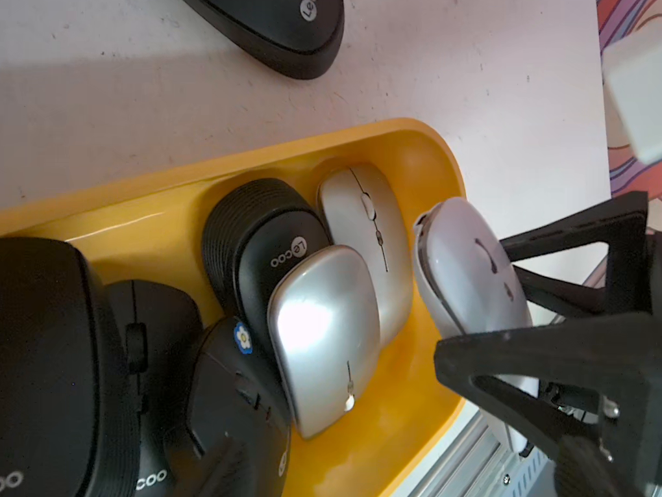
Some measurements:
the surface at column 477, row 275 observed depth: 17.4 cm
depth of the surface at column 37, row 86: 17.7 cm
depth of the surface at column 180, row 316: 19.3 cm
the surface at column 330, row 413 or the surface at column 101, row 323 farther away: the surface at column 330, row 413
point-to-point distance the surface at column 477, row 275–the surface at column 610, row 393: 6.6 cm
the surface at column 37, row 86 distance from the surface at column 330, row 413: 17.8 cm
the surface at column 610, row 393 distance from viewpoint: 11.9 cm
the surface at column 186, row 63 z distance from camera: 20.8 cm
